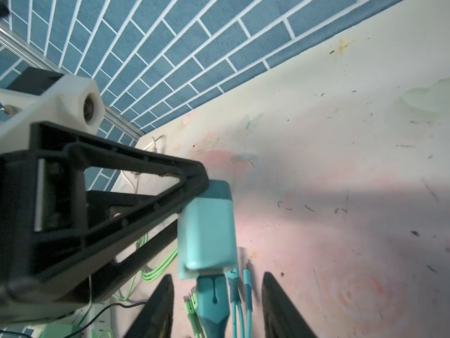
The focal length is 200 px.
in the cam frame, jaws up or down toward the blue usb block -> In the picture, up.
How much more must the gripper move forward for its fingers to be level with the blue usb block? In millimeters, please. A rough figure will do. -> That'd be 16 millimetres.
